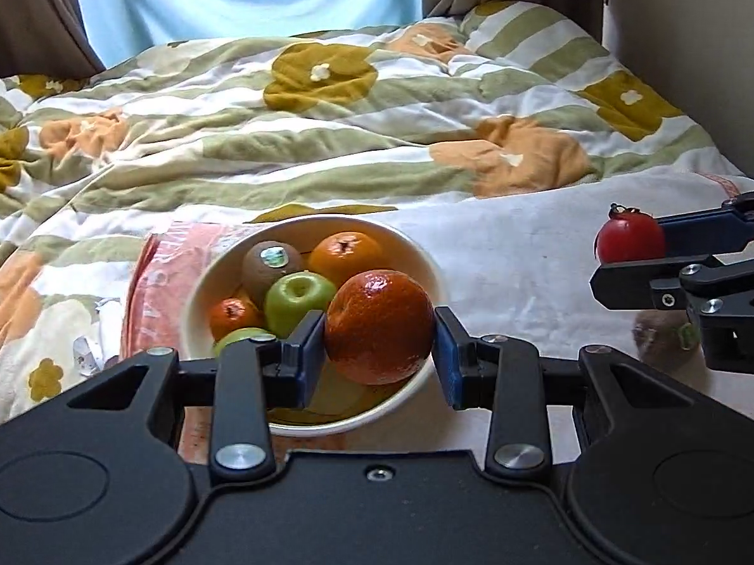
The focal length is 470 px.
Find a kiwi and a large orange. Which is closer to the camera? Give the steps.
Kiwi: at (268, 261), depth ≈ 35.6 cm
Large orange: at (378, 330), depth ≈ 13.0 cm
Depths: 13.0 < 35.6
Closer to the camera: large orange
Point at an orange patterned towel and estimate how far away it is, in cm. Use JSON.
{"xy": [173, 259], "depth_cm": 42.3}
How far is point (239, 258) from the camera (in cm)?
38.4
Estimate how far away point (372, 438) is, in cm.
29.0
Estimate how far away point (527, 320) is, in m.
0.354
